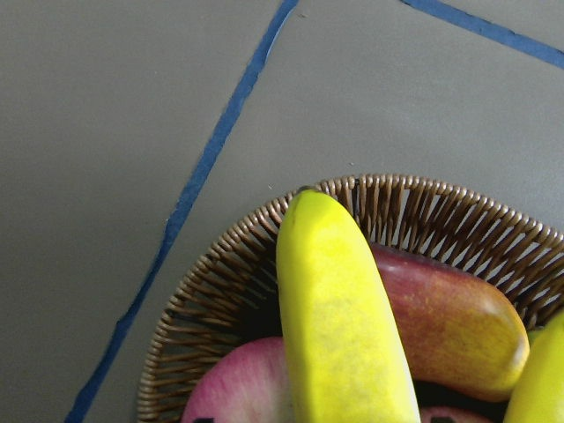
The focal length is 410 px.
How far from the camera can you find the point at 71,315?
24.8 cm

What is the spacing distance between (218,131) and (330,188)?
0.303ft

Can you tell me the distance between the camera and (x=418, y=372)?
0.175m

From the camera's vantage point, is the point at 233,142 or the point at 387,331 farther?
the point at 233,142

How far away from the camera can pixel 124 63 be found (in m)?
0.264

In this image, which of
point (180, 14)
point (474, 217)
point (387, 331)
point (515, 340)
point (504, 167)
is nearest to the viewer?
point (387, 331)

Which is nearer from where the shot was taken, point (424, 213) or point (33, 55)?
point (424, 213)

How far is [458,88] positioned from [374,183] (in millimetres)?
99

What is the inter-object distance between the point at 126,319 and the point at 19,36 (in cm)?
20.2

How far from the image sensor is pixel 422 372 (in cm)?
17.5

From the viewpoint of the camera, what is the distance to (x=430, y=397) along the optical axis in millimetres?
185

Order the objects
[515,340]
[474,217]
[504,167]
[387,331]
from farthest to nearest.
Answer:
1. [504,167]
2. [474,217]
3. [515,340]
4. [387,331]

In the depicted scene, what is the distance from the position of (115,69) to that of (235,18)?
0.085 metres

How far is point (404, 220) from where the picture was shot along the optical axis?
213 millimetres

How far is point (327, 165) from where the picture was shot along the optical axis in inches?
9.70

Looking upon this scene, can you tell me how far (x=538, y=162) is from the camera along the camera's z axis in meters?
0.238

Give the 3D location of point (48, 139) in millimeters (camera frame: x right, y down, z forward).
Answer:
(-151, -45, 262)

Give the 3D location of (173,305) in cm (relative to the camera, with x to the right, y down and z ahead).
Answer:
(-5.4, 4.7, 20.0)

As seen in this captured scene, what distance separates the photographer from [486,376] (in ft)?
0.560

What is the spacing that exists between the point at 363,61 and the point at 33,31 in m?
0.219

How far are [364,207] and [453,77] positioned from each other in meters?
0.108

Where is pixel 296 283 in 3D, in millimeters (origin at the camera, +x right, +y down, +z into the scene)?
(5, 25, 140)

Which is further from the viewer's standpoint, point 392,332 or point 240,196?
point 240,196
